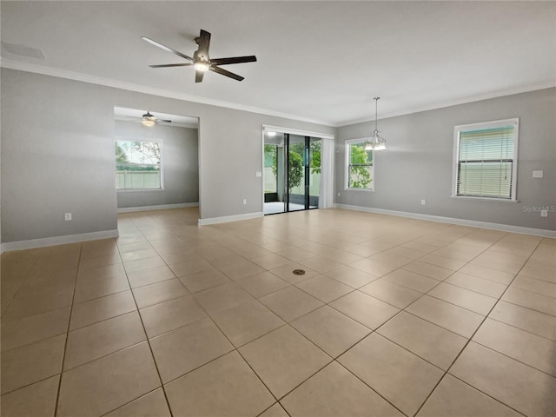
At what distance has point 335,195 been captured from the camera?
8422 mm

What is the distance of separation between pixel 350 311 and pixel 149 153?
25.5ft

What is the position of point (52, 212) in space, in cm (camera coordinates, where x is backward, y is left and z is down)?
(-407, 370, 6)

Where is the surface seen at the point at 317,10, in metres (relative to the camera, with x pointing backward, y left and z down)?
(-2.52, -0.40, -2.00)

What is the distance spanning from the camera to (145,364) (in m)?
1.55

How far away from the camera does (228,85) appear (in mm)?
4617

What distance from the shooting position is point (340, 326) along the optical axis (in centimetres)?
193

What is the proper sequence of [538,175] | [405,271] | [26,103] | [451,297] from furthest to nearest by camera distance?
[538,175]
[26,103]
[405,271]
[451,297]

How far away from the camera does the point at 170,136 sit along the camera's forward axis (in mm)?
8008

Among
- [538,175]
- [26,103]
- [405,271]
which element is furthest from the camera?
[538,175]

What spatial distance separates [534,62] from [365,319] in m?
4.64

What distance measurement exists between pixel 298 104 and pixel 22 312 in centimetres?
572

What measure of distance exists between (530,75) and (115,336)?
21.8 ft

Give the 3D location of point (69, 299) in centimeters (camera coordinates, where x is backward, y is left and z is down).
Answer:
(-234, 196, 86)

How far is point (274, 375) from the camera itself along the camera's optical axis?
146cm

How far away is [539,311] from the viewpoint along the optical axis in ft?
6.99

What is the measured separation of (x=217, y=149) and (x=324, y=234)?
315cm

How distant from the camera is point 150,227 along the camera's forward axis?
216 inches

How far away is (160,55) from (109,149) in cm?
202

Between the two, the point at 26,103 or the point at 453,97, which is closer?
the point at 26,103

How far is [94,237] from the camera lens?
14.5 ft

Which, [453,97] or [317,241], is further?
[453,97]

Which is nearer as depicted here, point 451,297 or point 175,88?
point 451,297
